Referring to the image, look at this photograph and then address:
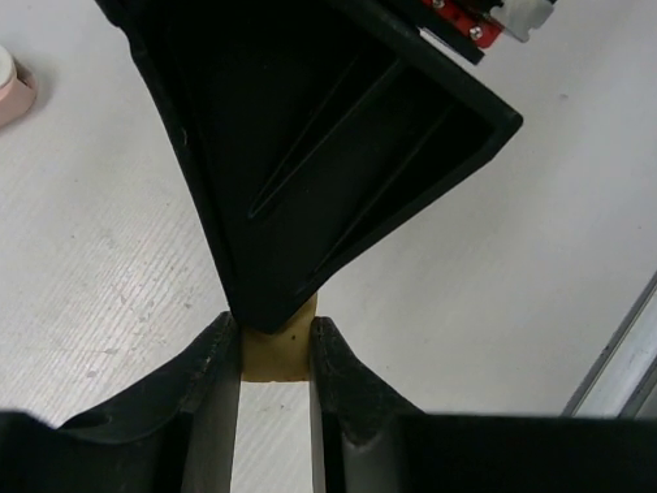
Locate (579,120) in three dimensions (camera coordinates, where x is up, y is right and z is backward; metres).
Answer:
(0.069, 0.137, -0.289)

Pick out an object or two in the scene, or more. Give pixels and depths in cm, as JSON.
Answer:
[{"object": "small tan eraser", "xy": [276, 353], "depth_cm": 14.3}]

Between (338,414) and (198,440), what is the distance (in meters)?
0.025

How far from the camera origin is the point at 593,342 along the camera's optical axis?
0.275 m

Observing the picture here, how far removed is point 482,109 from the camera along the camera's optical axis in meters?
0.091

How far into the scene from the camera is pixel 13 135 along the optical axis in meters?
0.274

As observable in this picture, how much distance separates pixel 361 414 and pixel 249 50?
64mm

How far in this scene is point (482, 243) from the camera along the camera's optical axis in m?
0.278

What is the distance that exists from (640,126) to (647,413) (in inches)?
6.05

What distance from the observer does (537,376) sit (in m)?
0.272

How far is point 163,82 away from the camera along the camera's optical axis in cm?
8.6

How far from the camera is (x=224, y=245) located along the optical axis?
112 mm

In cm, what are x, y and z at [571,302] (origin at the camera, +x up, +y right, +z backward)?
(-3.0, 12.9, -27.7)

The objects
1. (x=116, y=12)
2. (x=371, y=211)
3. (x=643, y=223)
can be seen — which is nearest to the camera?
(x=116, y=12)

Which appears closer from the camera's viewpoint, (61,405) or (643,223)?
(61,405)

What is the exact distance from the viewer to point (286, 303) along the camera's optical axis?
0.125 m

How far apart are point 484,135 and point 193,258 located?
20.6cm

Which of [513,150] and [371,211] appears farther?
[513,150]
